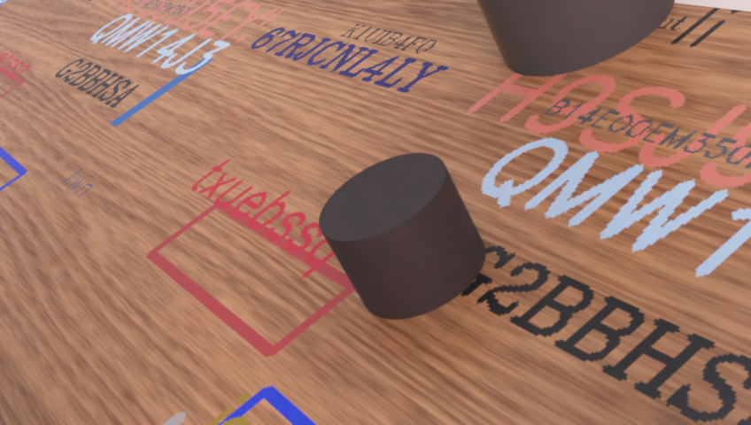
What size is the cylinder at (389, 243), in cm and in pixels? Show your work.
Physical size ≈ 3.5 cm
Opposite edges: (343, 267), (465, 206)
Size in the image = √((465 - 343)² + (267 - 206)²) = 136 px
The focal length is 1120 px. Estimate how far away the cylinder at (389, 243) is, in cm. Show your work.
Distance from the camera = focal length · physical size / size in the image = 1120 · 3.5 / 136 = 28.8 cm
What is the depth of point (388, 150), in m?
0.367
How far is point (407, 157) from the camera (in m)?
0.297
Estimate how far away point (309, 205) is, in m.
0.360
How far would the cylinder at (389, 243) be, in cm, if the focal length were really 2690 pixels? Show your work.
Distance from the camera = focal length · physical size / size in the image = 2690 · 3.5 / 136 = 69.2 cm
